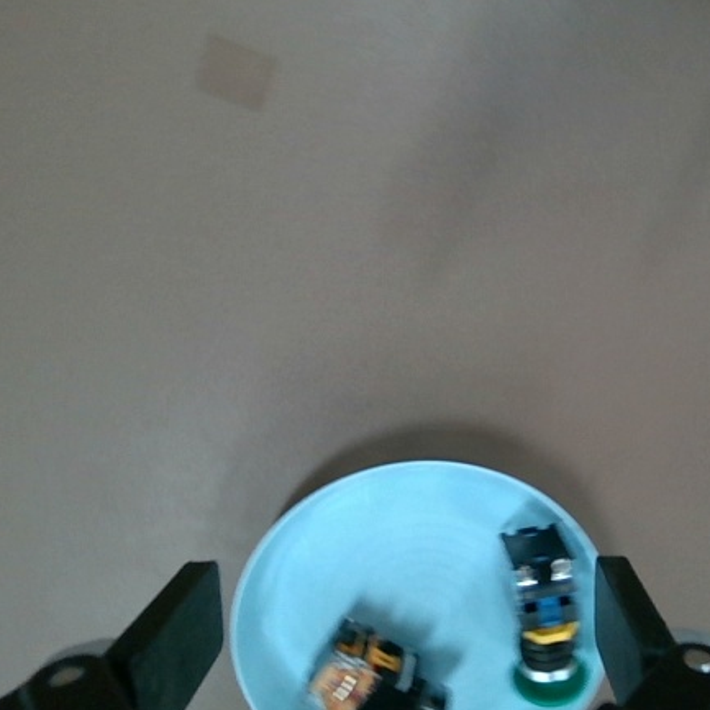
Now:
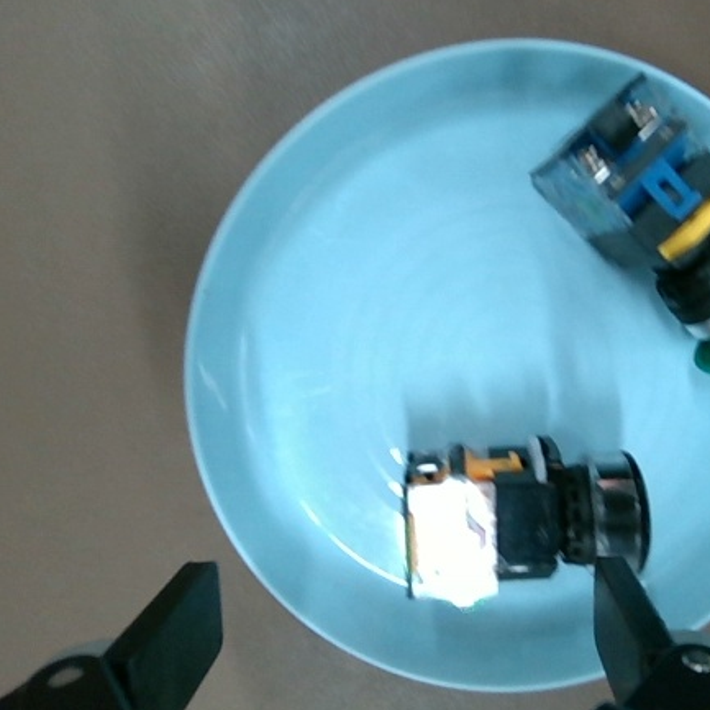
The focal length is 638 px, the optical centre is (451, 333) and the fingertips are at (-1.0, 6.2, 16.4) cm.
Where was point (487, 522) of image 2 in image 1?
[363, 696]
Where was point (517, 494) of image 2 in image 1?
[386, 691]
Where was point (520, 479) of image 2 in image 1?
[393, 683]
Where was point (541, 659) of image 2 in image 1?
out of view
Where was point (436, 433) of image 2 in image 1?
[365, 615]
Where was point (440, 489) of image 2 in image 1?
[350, 661]
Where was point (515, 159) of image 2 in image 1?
[498, 519]
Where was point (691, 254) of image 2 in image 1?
[537, 644]
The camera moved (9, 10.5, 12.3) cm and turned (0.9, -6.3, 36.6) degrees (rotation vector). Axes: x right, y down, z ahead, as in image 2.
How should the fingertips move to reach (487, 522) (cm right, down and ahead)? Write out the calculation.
In image 1: (363, 696)
Lens distortion: small
With the camera's turn undone = (363, 696) rotated by (-0.9, 6.3, -36.6) degrees = (669, 671)
Shift in x = 669 - 487 = 182 px
Pixels from centre = 669 - 451 = 218 px
Depth = (focal length * move right - pixels from centre * move ahead) / shift = (638 * 9 - 218 * 12.3) / 182 = (5742 - 2681.4) / 182 = 3060.6 / 182 = 16.8 cm
Right of the camera = (x - centre x) * depth / focal length = (487 - 451) * 16.8 / 638 = 0.9 cm
Down from the camera = (y - centre y) * depth / focal length = (522 - 333) * 16.8 / 638 = 5.0 cm
From the fingertips = (right, down, depth) - fingertips = (0.9, 5.0, 16.8) - (-1.0, 6.2, 16.4) = (1.9, -1.2, 0.4) cm
Would the fingertips close on that exact spot? maybe
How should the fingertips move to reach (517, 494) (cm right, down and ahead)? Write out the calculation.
In image 1: (386, 691)
Lens distortion: small
With the camera's turn undone = (386, 691) rotated by (-0.9, 6.3, -36.6) degrees = (686, 654)
Shift in x = 686 - 517 = 169 px
Pixels from centre = 686 - 451 = 235 px
Depth = (focal length * move right - pixels from centre * move ahead) / shift = (638 * 9 - 235 * 12.3) / 169 = (5742 - 2890.5) / 169 = 2851.5 / 169 = 16.9 cm
Right of the camera = (x - centre x) * depth / focal length = (517 - 451) * 16.9 / 638 = 1.7 cm
Down from the camera = (y - centre y) * depth / focal length = (494 - 333) * 16.9 / 638 = 4.3 cm
From the fingertips = (right, down, depth) - fingertips = (1.7, 4.3, 16.9) - (-1.0, 6.2, 16.4) = (2.7, -1.9, 0.5) cm
Would the fingertips close on that exact spot? no
